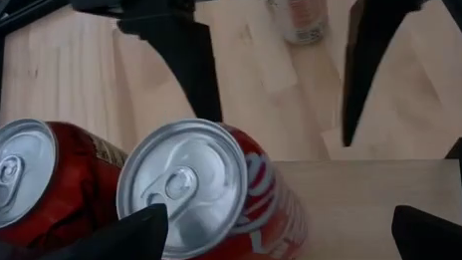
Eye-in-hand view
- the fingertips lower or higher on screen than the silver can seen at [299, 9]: lower
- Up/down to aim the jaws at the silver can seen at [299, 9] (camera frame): up
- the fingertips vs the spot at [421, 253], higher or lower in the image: higher
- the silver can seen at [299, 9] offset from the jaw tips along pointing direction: 13 inches
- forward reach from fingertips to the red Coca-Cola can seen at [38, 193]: 1 inch
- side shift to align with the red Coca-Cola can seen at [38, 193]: 4 inches left
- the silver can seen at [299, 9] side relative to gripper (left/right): right
